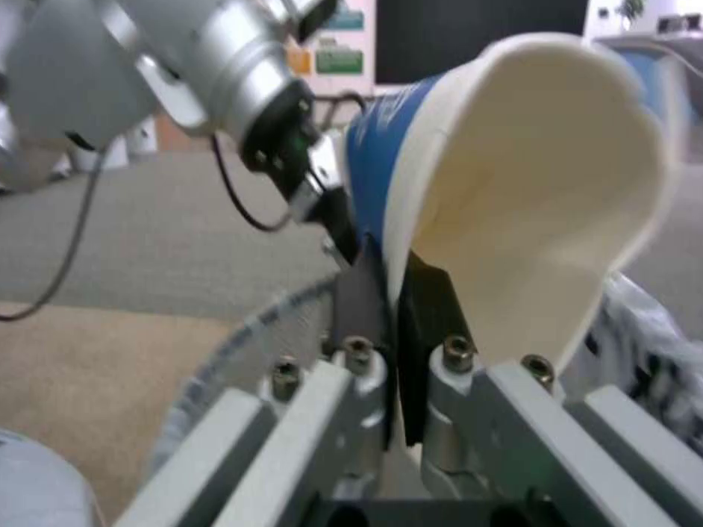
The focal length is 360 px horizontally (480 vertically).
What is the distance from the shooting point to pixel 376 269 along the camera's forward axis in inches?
4.82

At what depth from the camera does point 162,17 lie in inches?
10.04

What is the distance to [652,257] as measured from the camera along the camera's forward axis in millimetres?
1248

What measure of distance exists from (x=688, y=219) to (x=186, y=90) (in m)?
1.988

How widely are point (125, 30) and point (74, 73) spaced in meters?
0.075

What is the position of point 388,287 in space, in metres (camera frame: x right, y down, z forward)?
(0.012, 0.006, 0.114)

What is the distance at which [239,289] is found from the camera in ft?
3.904

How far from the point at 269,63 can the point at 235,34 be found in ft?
0.090

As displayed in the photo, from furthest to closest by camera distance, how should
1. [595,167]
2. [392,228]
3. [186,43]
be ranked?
[186,43]
[595,167]
[392,228]

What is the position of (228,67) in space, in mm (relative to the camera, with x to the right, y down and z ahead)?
(-89, -106, 256)

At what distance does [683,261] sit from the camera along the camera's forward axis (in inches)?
47.49

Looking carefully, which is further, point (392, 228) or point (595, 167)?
point (595, 167)

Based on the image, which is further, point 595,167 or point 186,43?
point 186,43

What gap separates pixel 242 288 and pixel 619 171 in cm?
116.2

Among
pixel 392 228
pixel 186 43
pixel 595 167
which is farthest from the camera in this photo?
pixel 186 43

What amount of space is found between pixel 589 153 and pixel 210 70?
24.1 centimetres

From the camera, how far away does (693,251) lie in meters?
1.262

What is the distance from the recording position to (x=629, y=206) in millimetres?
144

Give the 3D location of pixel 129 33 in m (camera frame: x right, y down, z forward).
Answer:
(-0.164, -0.127, 0.260)

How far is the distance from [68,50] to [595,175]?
0.372 meters

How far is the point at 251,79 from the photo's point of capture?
0.258 metres

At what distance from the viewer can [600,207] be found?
0.151 metres

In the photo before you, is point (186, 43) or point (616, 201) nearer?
point (616, 201)
